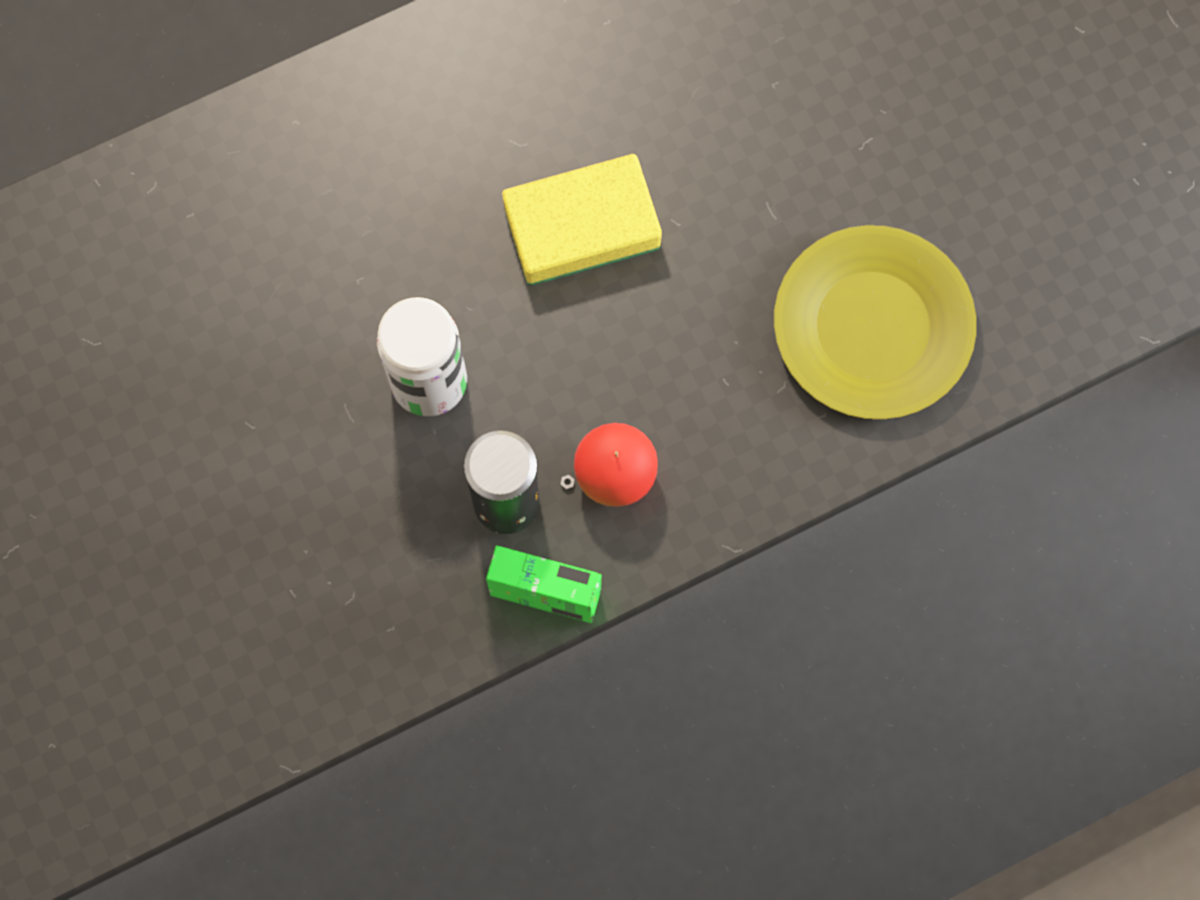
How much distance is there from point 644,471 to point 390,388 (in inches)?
8.93

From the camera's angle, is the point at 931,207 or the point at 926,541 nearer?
the point at 931,207

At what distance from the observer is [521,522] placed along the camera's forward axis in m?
1.621

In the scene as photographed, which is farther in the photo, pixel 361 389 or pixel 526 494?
pixel 361 389

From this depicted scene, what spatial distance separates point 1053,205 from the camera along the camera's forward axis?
5.656 feet

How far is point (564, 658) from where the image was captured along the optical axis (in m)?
2.574

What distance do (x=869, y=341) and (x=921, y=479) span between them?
3.184ft

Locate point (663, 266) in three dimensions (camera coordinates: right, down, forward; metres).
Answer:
(0.053, -0.152, 1.708)

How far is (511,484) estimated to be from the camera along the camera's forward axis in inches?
60.06

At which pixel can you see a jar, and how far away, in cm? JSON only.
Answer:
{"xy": [422, 357], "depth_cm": 154.9}

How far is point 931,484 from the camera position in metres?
2.632

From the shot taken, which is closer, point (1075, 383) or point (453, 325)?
point (453, 325)

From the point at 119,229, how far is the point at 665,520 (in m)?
0.515

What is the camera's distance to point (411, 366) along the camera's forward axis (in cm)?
154.8

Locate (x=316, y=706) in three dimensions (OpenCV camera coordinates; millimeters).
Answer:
(-223, 201, 1619)

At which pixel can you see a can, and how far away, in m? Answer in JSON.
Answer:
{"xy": [503, 482], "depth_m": 1.526}

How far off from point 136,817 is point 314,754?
145mm

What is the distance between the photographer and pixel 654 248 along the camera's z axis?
1.706m

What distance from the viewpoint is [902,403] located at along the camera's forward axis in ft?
5.468
